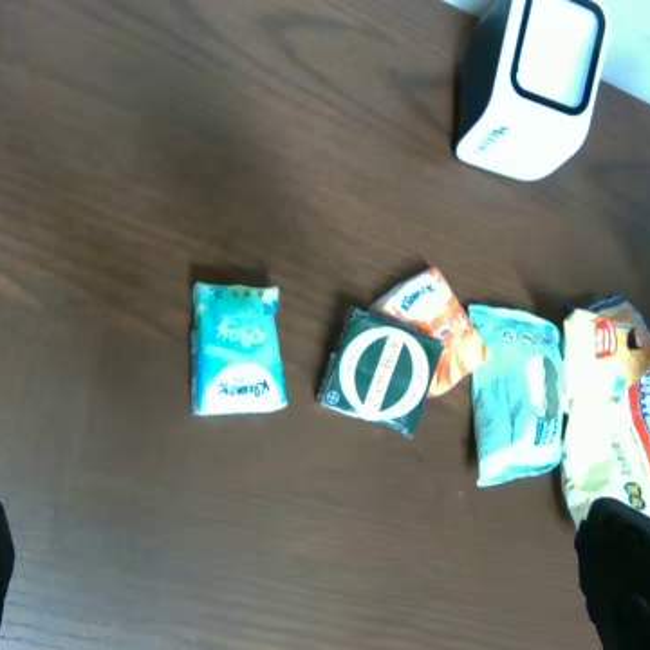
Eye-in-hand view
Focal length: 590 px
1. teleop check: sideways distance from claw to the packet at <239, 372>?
Left 29 millimeters.
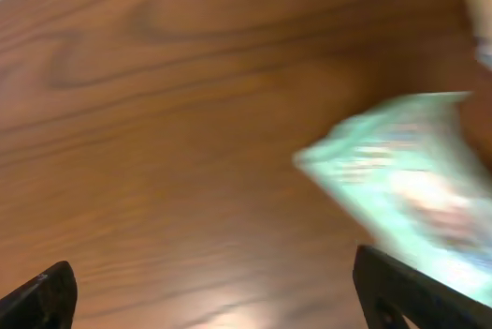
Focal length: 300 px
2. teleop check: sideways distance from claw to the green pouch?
Right 105 millimeters.
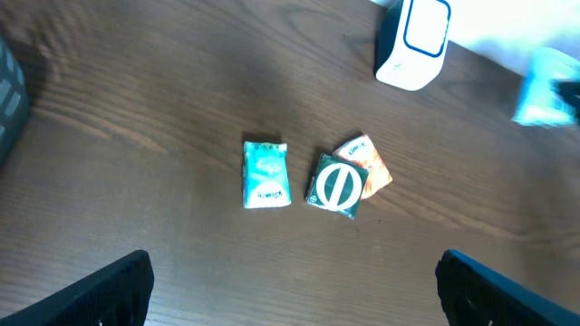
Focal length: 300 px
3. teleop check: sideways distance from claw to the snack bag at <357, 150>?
Right 86 millimeters.
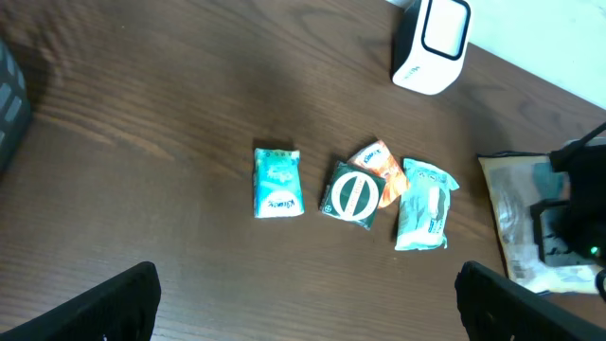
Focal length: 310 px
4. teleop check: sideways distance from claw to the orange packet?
Right 85 millimeters.
